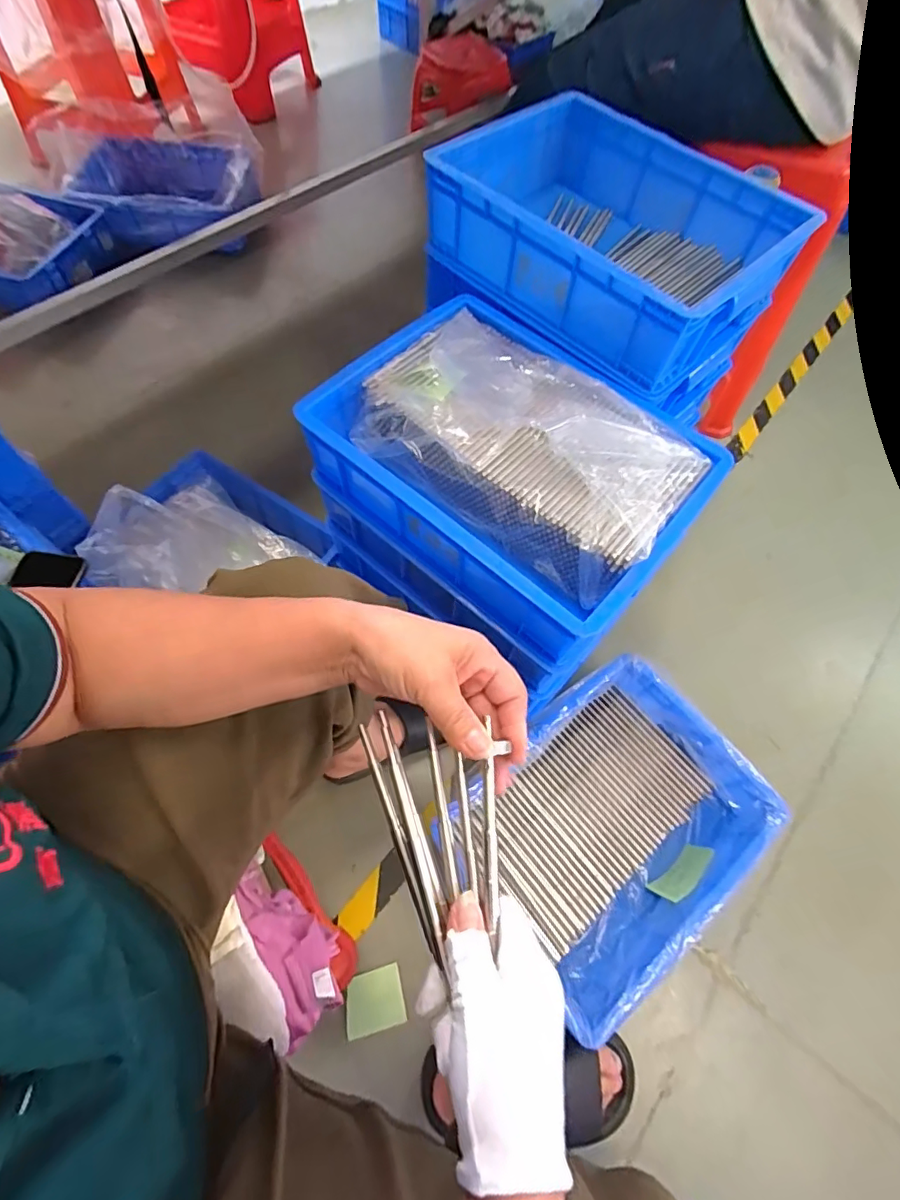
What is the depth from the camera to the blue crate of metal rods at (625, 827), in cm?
72.9
